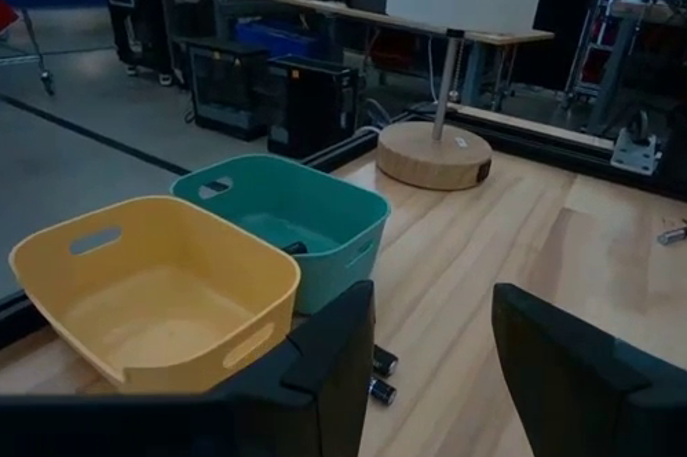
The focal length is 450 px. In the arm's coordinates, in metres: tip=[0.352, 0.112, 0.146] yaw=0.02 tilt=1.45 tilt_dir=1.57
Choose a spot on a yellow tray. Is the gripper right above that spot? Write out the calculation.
Yellow tray: pixel (154, 295)
Spot straight below the gripper: below the image
Offset right in the image: about -0.161 m
Offset up in the image: about 0.166 m
Image right, in the arm's axes = (cos(yaw), sin(yaw)) = (cos(0.02), sin(0.02)) = (1.000, 0.020)
Image up, in the arm's axes = (-sin(yaw), cos(yaw)) = (-0.020, 1.000)
Move = offset right * image right + offset up * image up = -0.161 * (1.000, 0.020) + 0.166 * (-0.020, 1.000) = (-0.164, 0.163) m
Goal = tip + move = (0.352, 0.112) + (-0.164, 0.163) = (0.188, 0.275) m
Length of the move = sqrt((-0.164)^2 + 0.163^2) = 0.231 m
Lined up (within 0.02 m)? 0.231 >= 0.02, so no
